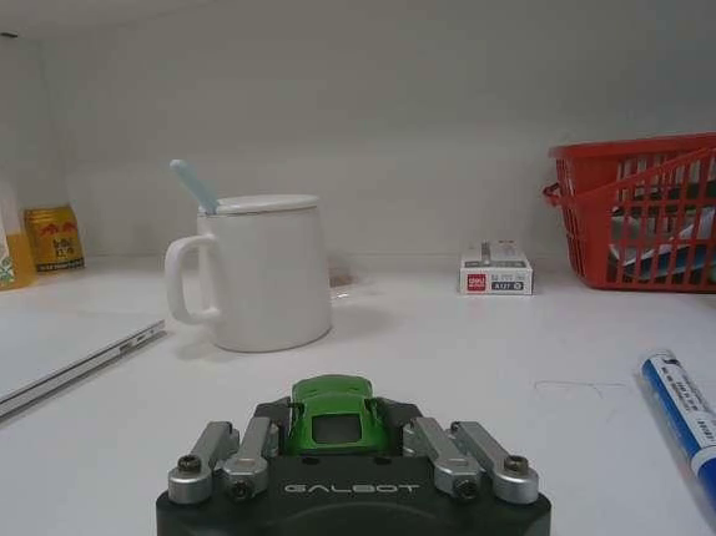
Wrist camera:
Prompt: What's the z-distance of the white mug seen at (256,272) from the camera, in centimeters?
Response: Estimated at 30.4 centimeters.

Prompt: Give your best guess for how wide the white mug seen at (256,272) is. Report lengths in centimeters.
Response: 10.4 centimeters wide.

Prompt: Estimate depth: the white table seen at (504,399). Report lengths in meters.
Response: It's roughly 0.236 meters from the lens.

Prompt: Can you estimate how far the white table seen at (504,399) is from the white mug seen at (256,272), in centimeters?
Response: Close to 15.9 centimeters.

